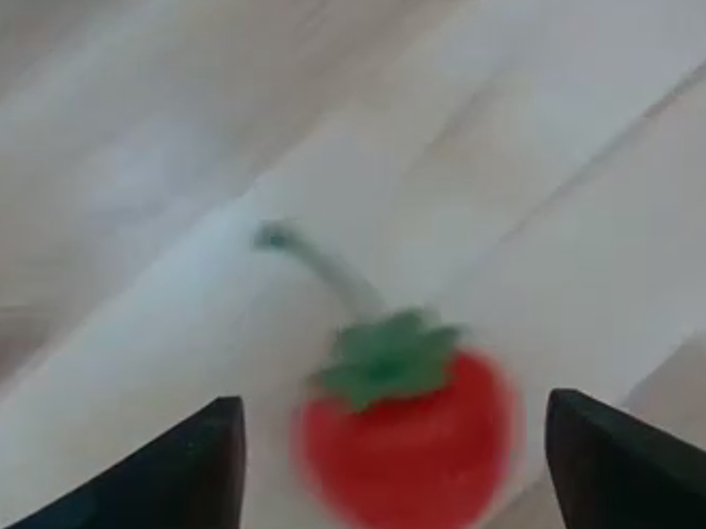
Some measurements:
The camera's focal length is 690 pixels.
**Question:** how far away is point column 33, row 280 from the camera in this shot
Give it in cm. Answer in a sentence.
**Answer:** The camera is 14.1 cm from point column 33, row 280.

**Question:** how far away is point column 704, row 188 from the camera in this shot
Give it in cm. Answer in a sentence.
**Answer:** The camera is 15.5 cm from point column 704, row 188.

**Question:** how far away is point column 434, row 101 from the camera in this shot
Give it in cm. Answer in a sentence.
**Answer:** The camera is 15.2 cm from point column 434, row 101.

**Question:** how far away is point column 549, row 510 from the camera in this shot
Give it in cm. Answer in a sentence.
**Answer:** The camera is 14.6 cm from point column 549, row 510.

**Question:** how far away is point column 591, row 257 from the camera in this shot
Give it in cm. Answer in a sentence.
**Answer:** The camera is 15.1 cm from point column 591, row 257.

**Question:** how far away is point column 532, row 129 from the camera in this shot
Give it in cm. Answer in a sentence.
**Answer:** The camera is 15.3 cm from point column 532, row 129.

